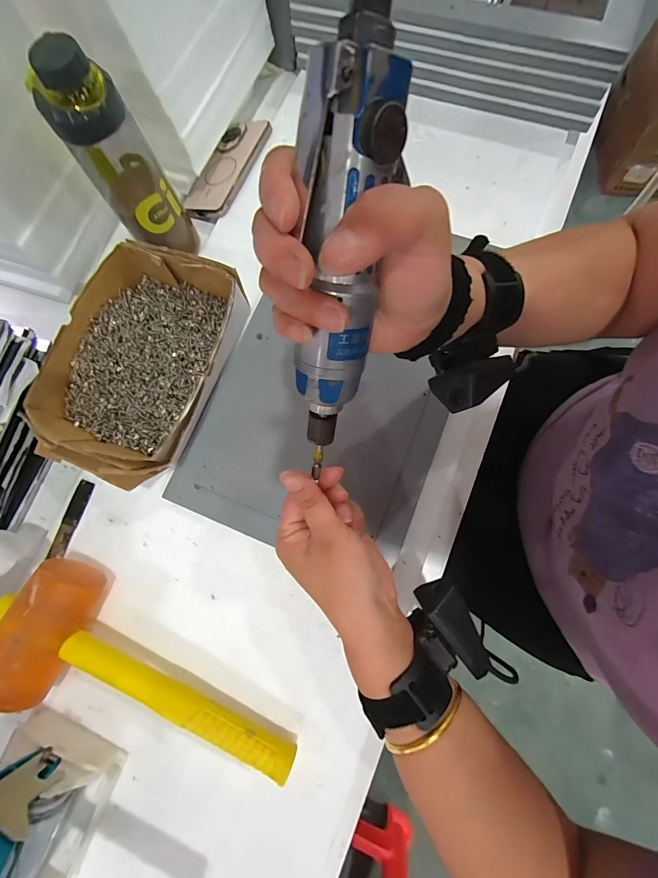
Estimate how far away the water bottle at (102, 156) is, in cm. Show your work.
Edge pixels: (37, 39), (197, 253)
True size across the view ≈ 28.6 cm
Apparent size = √((197 − 37)² + (253 − 39)²) = 267 px
Focal length ≈ 360 px
Depth = focal length × true size ÷ apparent size = 360 × 28.6 ÷ 267 = 38.6 cm
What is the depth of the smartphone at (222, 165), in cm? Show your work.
Edge pixels: (253, 121), (198, 218)
True size across the view ≈ 15.8 cm
Apparent size = √((253 − 198)² + (218 − 121)²) = 112 px
Depth = focal length × true size ÷ apparent size = 360 × 15.8 ÷ 112 = 50.8 cm
